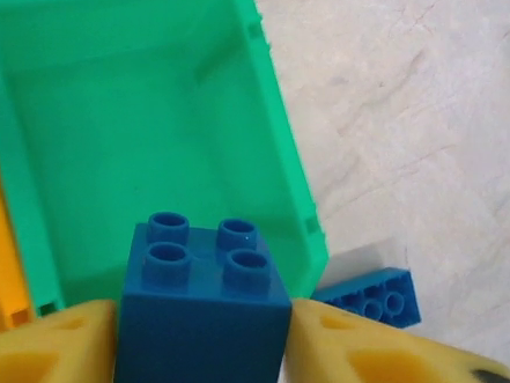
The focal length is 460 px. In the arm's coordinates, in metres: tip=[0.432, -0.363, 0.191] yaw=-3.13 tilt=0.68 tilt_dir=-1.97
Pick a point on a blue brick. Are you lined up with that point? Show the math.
Blue brick: at (206, 307)
Going straight down, the gripper lands at: (201, 324)
Gap right in the image ≈ -0.004 m
Gap up in the image ≈ 0.006 m
Image right, in the arm's axes = (cos(yaw), sin(yaw)) = (cos(-3.13), sin(-3.13)) = (-1.000, -0.012)
Image up, in the arm's axes = (-sin(yaw), cos(yaw)) = (0.012, -1.000)
Move = gap right × image right + gap up × image up = -0.004 × (-1.000, -0.012) + 0.006 × (0.012, -1.000) = (0.004, -0.006) m
Goal = tip + move = (0.432, -0.363) + (0.004, -0.006) = (0.436, -0.369) m
Distance to move = √(0.004² + (-0.006)²) = 0.007 m
Lined up (within 0.02 m)? 0.007 < 0.02, so yes
